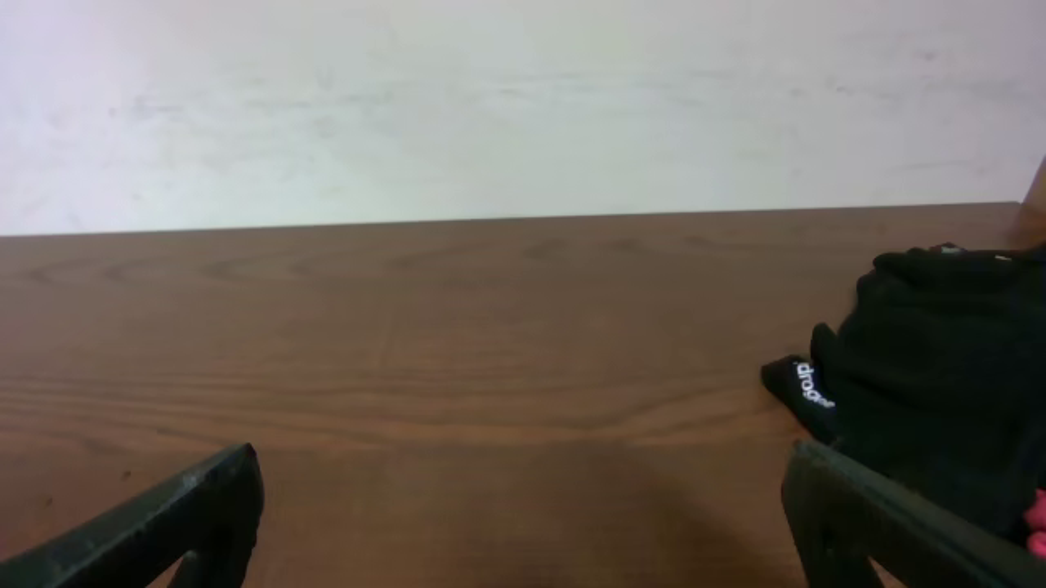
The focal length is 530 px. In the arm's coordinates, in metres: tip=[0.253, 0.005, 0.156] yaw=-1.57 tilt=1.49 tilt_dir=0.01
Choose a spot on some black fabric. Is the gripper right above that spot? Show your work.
Black fabric: pixel (932, 360)
Spot straight below the gripper: below the image
Offset right in the image ~ 0.230 m
Offset up in the image ~ 0.184 m
Image right, in the arm's axes = (cos(yaw), sin(yaw)) = (cos(-1.57), sin(-1.57)) = (0.001, -1.000)
Image up, in the arm's axes = (-sin(yaw), cos(yaw)) = (1.000, 0.001)
Move = offset right * image right + offset up * image up = 0.230 * (0.001, -1.000) + 0.184 * (1.000, 0.001) = (0.184, -0.230) m
Target = tip + move = (0.253, 0.005) + (0.184, -0.230) = (0.437, -0.225) m
Length of the move = sqrt(0.184**2 + (-0.230)**2) = 0.295 m
Lined up (within 0.02 m)? 0.295 >= 0.02, so no
